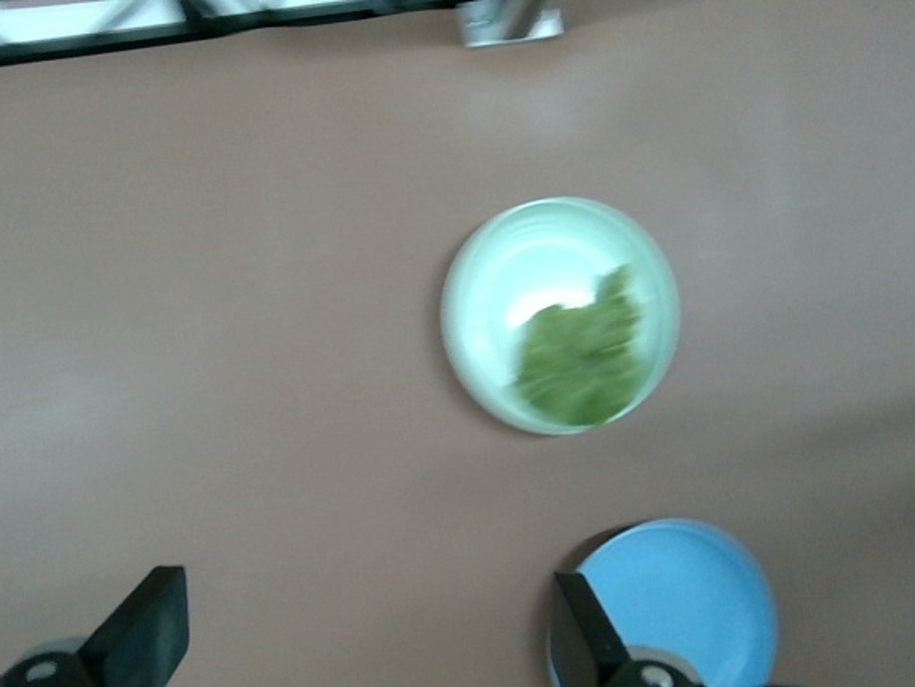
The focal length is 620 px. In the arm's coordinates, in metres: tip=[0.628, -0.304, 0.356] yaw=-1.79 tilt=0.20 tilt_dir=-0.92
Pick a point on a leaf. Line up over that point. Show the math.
Leaf: pixel (580, 374)
Spot straight below the gripper: (343, 469)
Offset right in the image ≈ 0.203 m
Offset up in the image ≈ 0.077 m
Image right, in the arm's axes = (cos(yaw), sin(yaw)) = (cos(-1.79), sin(-1.79)) = (-0.217, -0.976)
Image up, in the arm's axes = (-sin(yaw), cos(yaw)) = (0.976, -0.217)
Move = offset right × image right + offset up × image up = 0.203 × (-0.217, -0.976) + 0.077 × (0.976, -0.217) = (0.031, -0.215) m
Target = tip + move = (0.628, -0.304) + (0.031, -0.215) = (0.659, -0.519) m
Length of the move = √(0.031² + (-0.215)²) = 0.217 m
Lined up before the move (within 0.02 m)? 0.217 ≥ 0.02, so no
